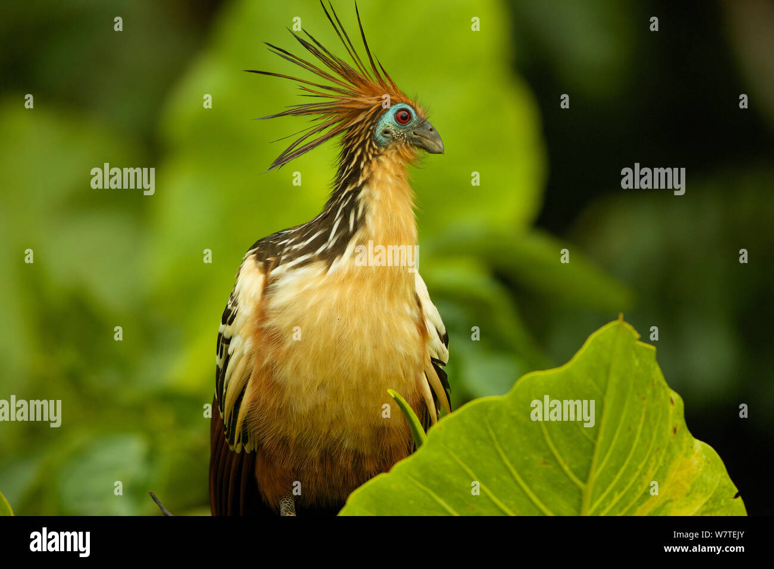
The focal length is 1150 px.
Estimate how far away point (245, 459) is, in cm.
137.4
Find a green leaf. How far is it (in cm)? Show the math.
Location: (564, 447)
Opposite edges: (350, 496), (709, 447)
Size in the image = √((709 - 350)² + (496 - 447)²) = 362 px
Actual size ≈ 33.0 cm
Depth = focal length × actual size / size in the image = 1150 × 33.0 / 362 = 104.8 cm
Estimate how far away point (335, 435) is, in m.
1.281
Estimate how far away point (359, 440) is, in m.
1.283
